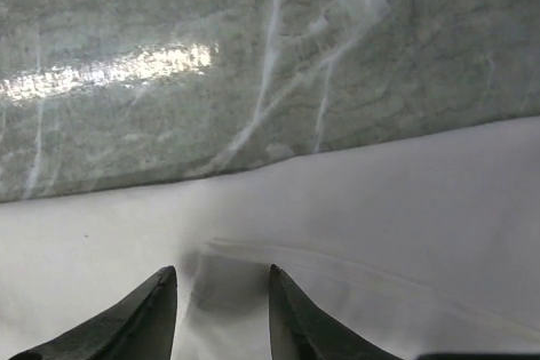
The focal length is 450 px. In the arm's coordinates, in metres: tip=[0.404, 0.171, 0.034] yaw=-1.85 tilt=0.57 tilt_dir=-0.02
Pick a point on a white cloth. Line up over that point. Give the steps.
White cloth: pixel (450, 240)
Where the gripper would land: (228, 264)
Gap right in the image ≈ 0.076 m
Gap up in the image ≈ 0.011 m
Image right, in the arm's axes = (cos(yaw), sin(yaw)) = (cos(-1.85), sin(-1.85)) = (-0.276, -0.961)
Image up, in the arm's axes = (-sin(yaw), cos(yaw)) = (0.961, -0.276)
Move = gap right * image right + gap up * image up = 0.076 * (-0.276, -0.961) + 0.011 * (0.961, -0.276) = (-0.010, -0.076) m
Target = tip + move = (0.404, 0.171) + (-0.010, -0.076) = (0.394, 0.095) m
Distance to move = sqrt((-0.010)^2 + (-0.076)^2) = 0.077 m
Lined up before the move (within 0.02 m)? 0.077 >= 0.02, so no
